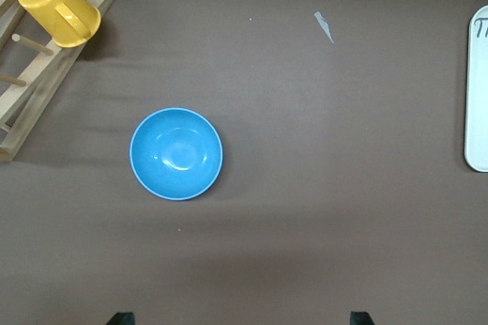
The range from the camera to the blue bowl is 56.2 cm.
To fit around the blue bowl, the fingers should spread 13.3 cm.
